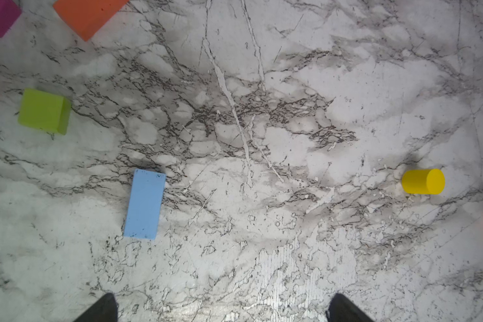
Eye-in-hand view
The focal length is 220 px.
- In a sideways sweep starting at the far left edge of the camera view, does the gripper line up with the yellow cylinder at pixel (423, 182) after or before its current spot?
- After.
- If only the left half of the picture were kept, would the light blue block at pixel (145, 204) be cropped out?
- No.
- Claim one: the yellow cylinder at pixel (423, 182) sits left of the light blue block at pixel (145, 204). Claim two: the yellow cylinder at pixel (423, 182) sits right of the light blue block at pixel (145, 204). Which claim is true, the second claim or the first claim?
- The second claim.
